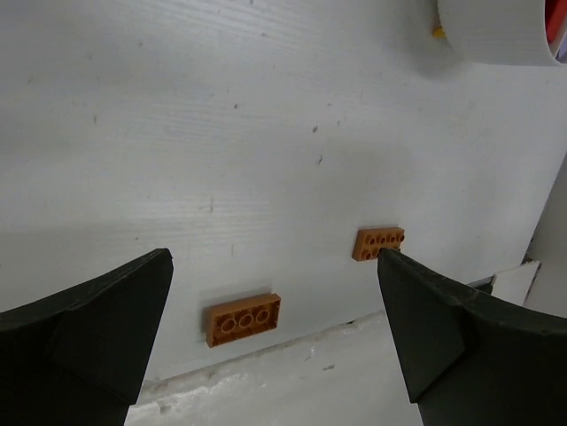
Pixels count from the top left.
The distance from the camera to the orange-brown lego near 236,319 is 0.284 m.
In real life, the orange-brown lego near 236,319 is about 0.065 m long.
